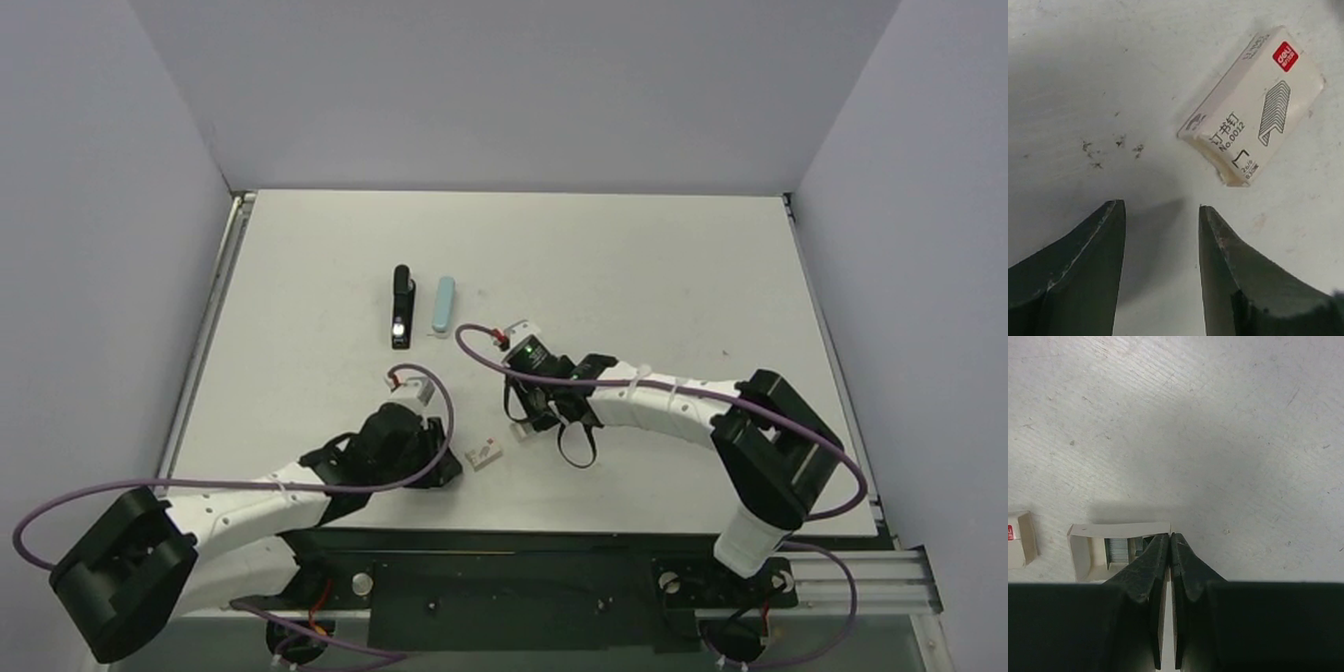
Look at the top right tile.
Query: The small staple box @ (1254,108) and the surface at (1324,133): which one is nearer to the camera? Use a full sentence.
Result: Out of the small staple box @ (1254,108) and the surface at (1324,133), closest to the camera is the small staple box @ (1254,108).
Query: which is nearer, the surface at (1293,162) or the surface at (1244,116)
Use a full sentence.
Result: Of the surface at (1293,162) and the surface at (1244,116), the camera is closer to the surface at (1244,116).
Query: In terms of depth, which comes first from the camera: the surface at (1146,78) or the surface at (1343,162)? Use a full sentence.
Result: Between the surface at (1343,162) and the surface at (1146,78), the nearer to the camera turns out to be the surface at (1146,78).
